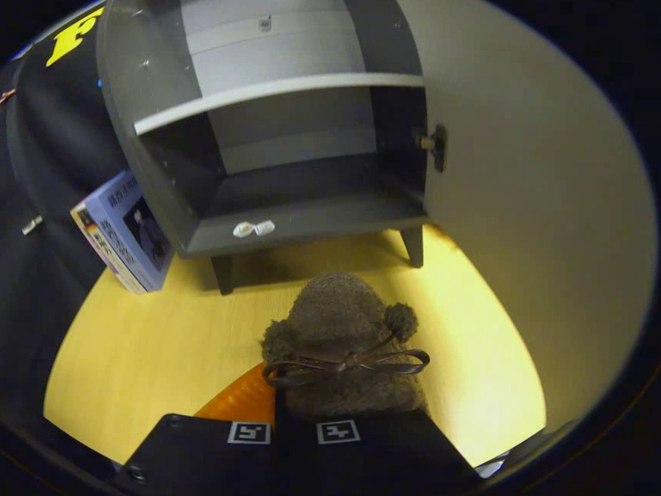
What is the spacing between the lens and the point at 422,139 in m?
0.24

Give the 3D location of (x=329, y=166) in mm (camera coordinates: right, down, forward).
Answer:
(2, -187, 476)

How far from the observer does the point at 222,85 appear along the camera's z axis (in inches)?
14.48

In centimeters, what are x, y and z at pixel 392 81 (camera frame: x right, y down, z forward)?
(7.5, -20.1, 19.9)

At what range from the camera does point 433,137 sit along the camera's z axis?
0.23 m

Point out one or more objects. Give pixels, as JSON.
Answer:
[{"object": "yellow wooden floor", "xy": [143, 349]}, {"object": "shoe cabinet", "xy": [289, 219]}, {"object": "fuzzy brown shoe", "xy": [340, 326]}, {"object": "book", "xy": [124, 234]}]

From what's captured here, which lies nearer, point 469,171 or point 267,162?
point 469,171

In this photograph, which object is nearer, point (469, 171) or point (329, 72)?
point (469, 171)

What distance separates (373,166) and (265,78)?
309 mm

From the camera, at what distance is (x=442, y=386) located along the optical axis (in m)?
0.23

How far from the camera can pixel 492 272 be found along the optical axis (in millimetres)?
189

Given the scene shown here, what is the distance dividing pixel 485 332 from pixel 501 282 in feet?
0.51

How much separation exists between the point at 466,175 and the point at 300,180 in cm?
30.7

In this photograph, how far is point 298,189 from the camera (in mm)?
409

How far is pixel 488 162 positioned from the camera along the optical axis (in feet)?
0.52

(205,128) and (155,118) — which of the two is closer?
(155,118)

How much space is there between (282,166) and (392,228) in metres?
0.32

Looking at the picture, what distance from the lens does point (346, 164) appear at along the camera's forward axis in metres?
0.48
